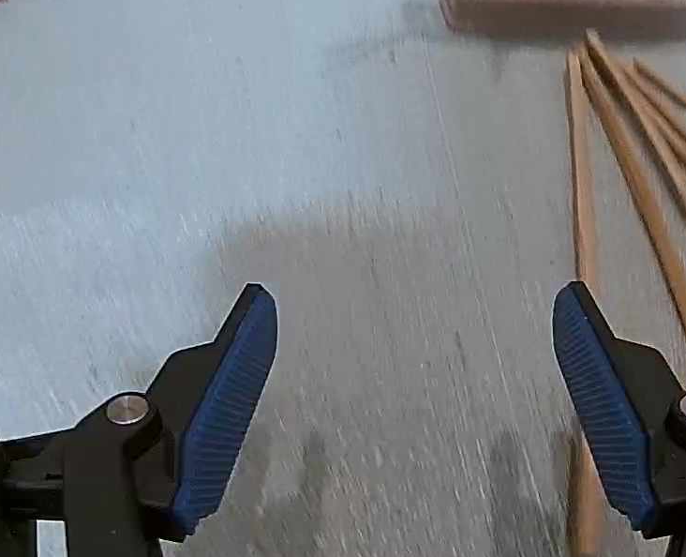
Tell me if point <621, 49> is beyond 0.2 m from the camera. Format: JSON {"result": true}
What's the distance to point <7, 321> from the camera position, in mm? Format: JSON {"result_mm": 190}
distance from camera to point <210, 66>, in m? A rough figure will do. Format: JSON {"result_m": 0.30}
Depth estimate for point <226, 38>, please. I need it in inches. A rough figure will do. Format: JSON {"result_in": 12}
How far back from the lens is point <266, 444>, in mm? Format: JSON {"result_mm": 159}
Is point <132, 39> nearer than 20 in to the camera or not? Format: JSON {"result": true}
